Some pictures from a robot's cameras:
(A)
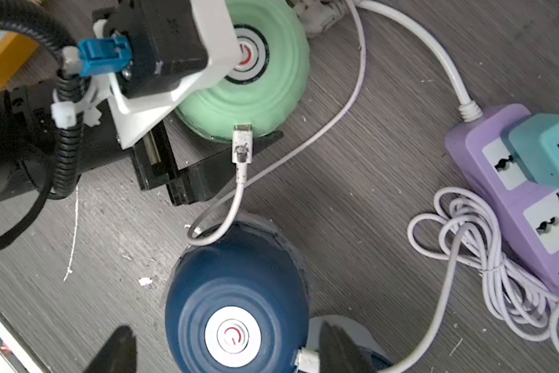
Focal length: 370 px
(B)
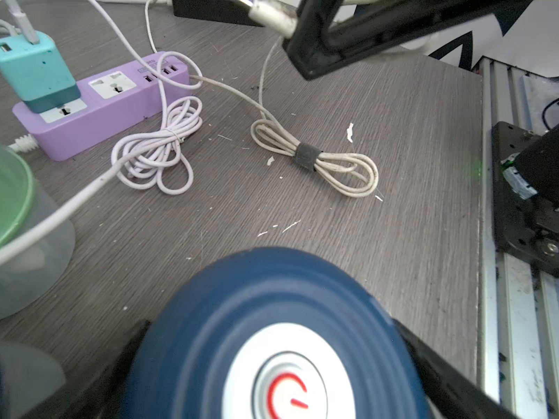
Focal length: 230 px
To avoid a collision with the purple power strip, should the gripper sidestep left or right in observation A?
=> left
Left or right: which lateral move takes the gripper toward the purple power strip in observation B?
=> left
